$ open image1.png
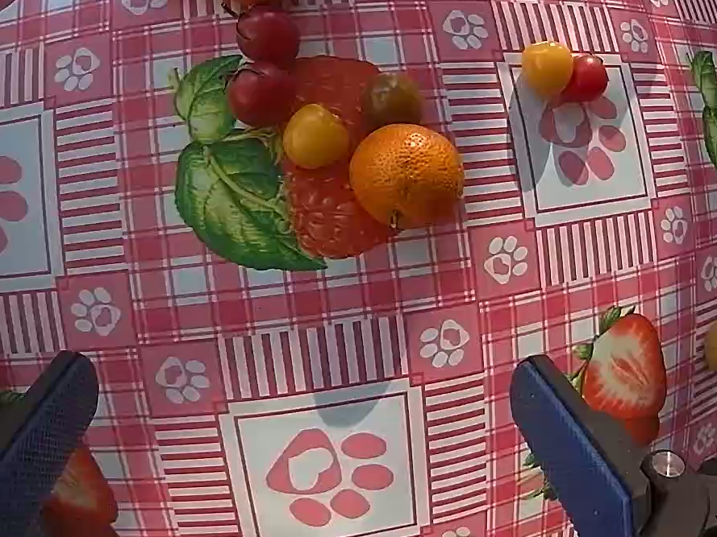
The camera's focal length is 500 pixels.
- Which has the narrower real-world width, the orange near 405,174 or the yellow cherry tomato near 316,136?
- the yellow cherry tomato
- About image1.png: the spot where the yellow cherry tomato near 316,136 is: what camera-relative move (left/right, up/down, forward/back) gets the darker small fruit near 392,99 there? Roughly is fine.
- 26 millimeters to the left; 13 millimeters down; 1 millimeter back
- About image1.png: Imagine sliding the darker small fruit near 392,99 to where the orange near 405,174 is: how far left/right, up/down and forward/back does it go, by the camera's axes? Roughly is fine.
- 1 millimeter to the right; 27 millimeters down; 17 millimeters back
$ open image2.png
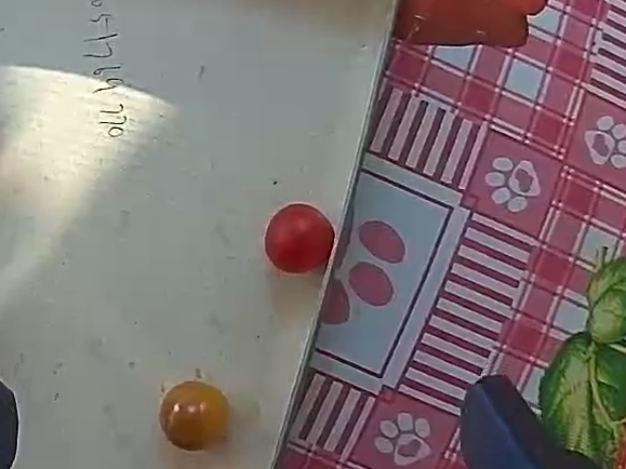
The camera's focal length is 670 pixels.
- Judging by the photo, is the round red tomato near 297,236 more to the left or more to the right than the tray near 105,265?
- right
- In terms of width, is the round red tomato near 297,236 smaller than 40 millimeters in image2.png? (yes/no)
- yes
